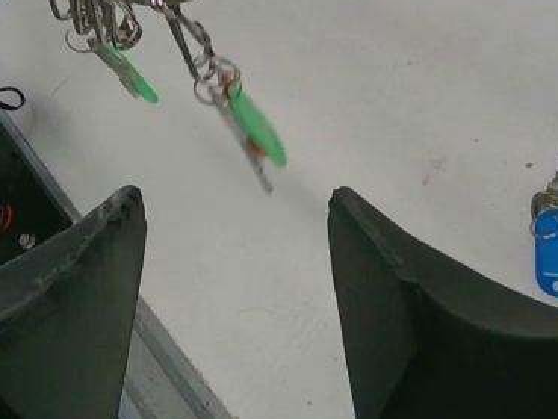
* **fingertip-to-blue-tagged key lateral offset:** right 178 millimeters
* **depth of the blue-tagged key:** 331 millimeters
